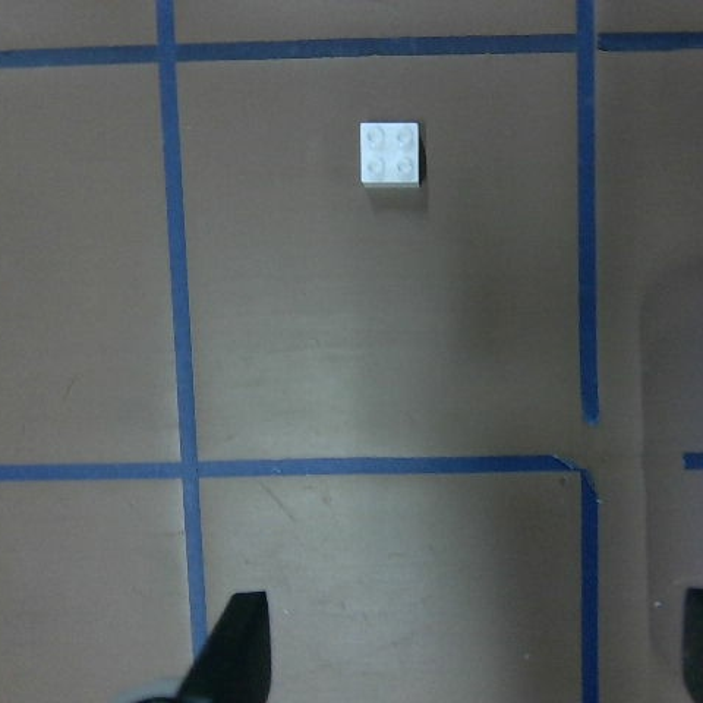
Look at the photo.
Horizontal alignment with the block requires moving which way, left or right?
(a) right
(b) left
Answer: b
Tool tip moves 10 cm along its heading. Still short of the block afterwards?
(a) No
(b) Yes
Answer: b
In the wrist image, what vertical offset does the block have from the end effector's pointing axis?
(a) up 14.3 cm
(b) down 14.3 cm
Answer: a
